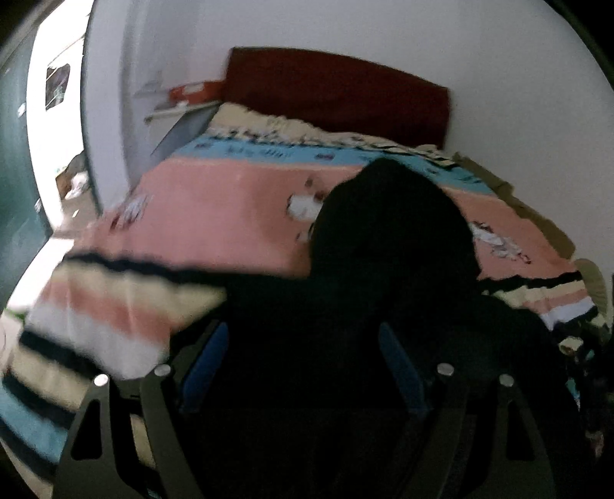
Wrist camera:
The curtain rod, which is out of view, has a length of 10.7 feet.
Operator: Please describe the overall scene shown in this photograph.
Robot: The photograph shows a bedroom with a bed covered in colourful striped and patterned bedding, on which a large black item is lying. Pale walls surround the bed, and an open doorway on the left leads to a brighter area. Dark gripper parts with round metallic fasteners are visible along the lower edge of the view.
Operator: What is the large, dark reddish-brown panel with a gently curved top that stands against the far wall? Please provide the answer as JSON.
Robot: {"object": "headboard"}
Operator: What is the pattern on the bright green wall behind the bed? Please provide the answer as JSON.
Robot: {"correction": "The wall behind the bed is not bright green; it is a pale, whitish-grey colour.", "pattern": "none, it appears plain"}
Operator: What's the distance to the spot at (x=425, y=123) from the camera position? I need it in metres. Return JSON.
Robot: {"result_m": 1.218}
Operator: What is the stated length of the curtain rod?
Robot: 10.7 feet
